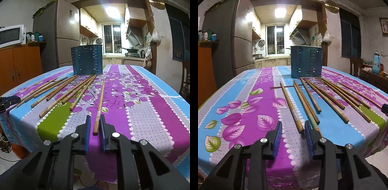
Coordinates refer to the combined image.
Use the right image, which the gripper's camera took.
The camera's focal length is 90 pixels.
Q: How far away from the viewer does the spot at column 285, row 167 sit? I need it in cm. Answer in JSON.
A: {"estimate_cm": 7.4}
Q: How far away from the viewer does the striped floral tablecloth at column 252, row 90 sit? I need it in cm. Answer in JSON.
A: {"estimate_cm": 26.9}
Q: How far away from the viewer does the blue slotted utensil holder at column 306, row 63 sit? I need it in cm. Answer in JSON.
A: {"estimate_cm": 35.9}
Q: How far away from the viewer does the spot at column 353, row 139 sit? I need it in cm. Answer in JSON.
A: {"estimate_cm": 10.0}
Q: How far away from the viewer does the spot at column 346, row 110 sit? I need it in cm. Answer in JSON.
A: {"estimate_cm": 16.8}
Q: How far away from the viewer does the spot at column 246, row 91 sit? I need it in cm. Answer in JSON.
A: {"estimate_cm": 26.4}
